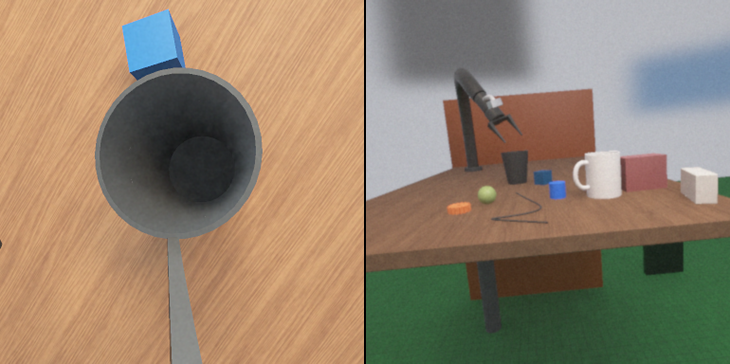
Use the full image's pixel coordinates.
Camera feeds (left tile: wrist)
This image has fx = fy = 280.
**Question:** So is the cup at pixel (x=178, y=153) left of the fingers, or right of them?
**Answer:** Right

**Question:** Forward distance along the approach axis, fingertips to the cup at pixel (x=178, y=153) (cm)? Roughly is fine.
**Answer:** 14cm

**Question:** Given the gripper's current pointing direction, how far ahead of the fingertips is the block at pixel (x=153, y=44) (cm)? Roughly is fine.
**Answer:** 17cm

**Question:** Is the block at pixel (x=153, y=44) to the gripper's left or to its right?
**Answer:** Right

